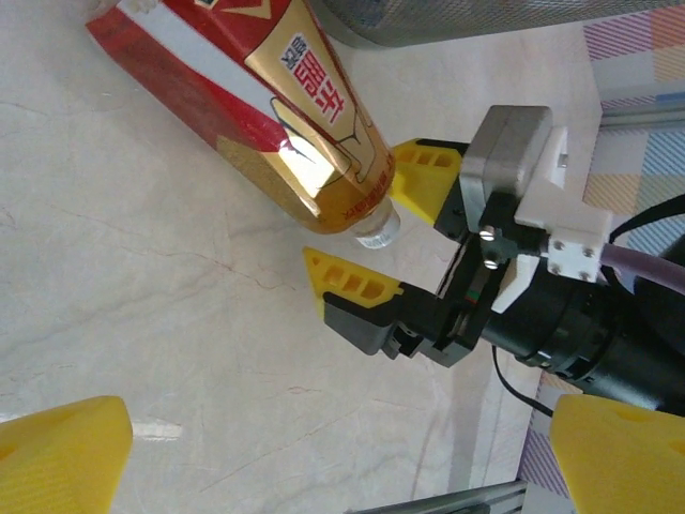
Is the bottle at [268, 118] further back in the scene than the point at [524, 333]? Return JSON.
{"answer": false}
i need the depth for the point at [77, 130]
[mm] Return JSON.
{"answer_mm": 166}
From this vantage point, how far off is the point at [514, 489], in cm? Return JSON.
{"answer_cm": 70.0}
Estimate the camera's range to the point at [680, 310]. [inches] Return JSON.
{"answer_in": 6.7}
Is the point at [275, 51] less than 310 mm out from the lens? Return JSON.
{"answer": true}
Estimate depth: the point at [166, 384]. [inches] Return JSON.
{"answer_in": 8.2}
